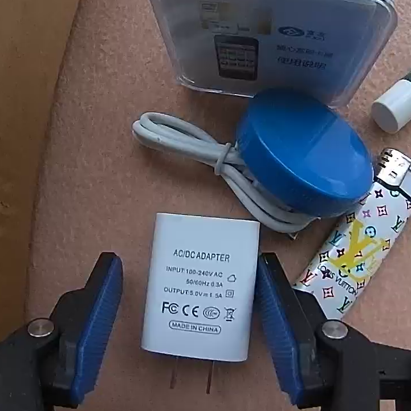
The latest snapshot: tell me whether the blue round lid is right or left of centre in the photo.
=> Right.
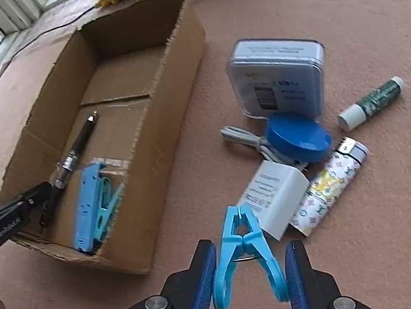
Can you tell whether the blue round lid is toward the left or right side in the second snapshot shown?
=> Right.
